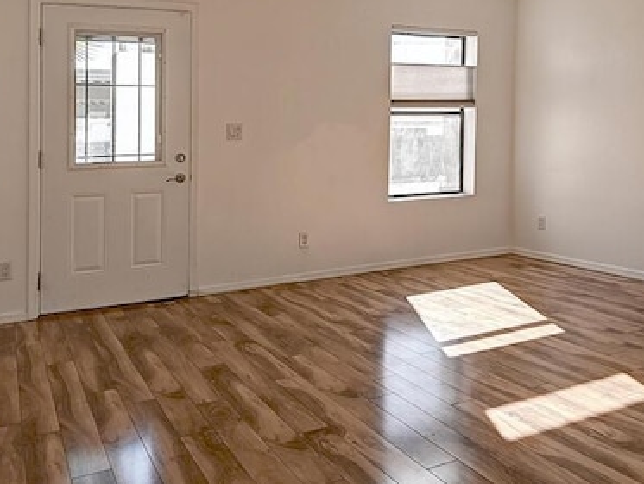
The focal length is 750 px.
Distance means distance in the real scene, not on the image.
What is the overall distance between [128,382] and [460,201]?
3943mm

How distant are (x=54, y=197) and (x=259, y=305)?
1.53 m

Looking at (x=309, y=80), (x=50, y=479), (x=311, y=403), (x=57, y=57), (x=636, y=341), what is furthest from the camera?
(x=309, y=80)

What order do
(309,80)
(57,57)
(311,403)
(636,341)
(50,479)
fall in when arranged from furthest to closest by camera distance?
(309,80), (57,57), (636,341), (311,403), (50,479)

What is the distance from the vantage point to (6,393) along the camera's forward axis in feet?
12.1

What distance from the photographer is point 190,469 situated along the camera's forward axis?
2770mm

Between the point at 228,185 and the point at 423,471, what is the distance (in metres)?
3.44

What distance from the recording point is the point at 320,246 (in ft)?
20.2

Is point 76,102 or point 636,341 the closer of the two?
point 636,341

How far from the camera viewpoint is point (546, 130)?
6.67m

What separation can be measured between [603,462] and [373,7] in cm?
448

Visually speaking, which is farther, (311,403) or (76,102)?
(76,102)

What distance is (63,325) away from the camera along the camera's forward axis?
4891 millimetres

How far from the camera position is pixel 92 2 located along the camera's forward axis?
5.09m

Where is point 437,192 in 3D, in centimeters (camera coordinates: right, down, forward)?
(108, -46, 688)

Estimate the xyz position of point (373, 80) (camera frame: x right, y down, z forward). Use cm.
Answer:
(44, -136, 624)

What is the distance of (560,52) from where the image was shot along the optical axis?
6.45 metres

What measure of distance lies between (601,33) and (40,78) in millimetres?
4310

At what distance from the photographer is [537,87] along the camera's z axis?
6.73m

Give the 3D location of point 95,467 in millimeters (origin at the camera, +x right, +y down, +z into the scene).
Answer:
(-812, 814, 2815)

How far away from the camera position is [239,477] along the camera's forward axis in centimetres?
269

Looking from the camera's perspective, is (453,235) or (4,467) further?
(453,235)

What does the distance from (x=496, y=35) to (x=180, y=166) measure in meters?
3.28
